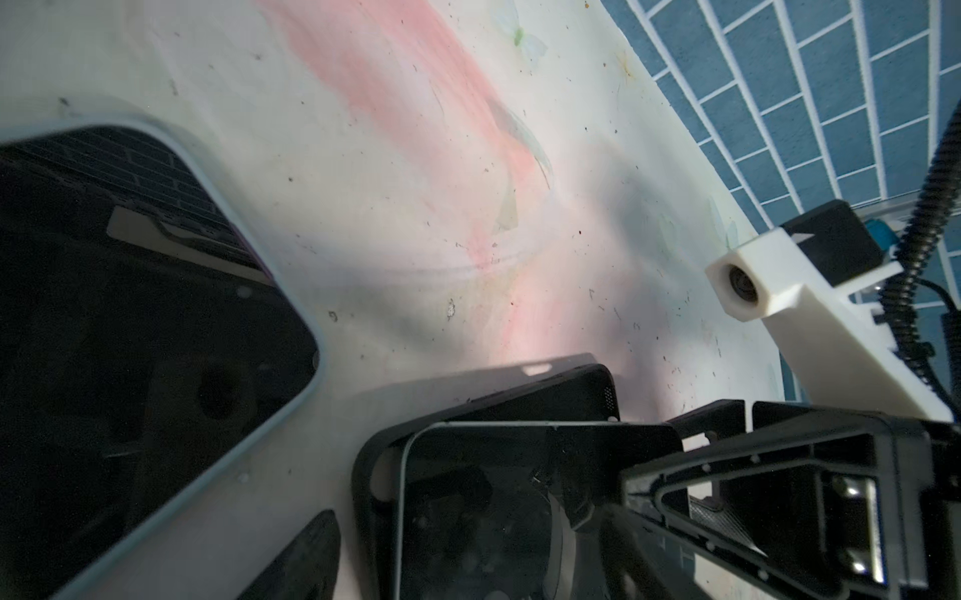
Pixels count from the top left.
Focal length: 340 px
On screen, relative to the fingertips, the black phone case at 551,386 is higher.
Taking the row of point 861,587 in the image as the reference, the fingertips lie above it.
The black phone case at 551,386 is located 3.2 in from the end effector's fingertips.
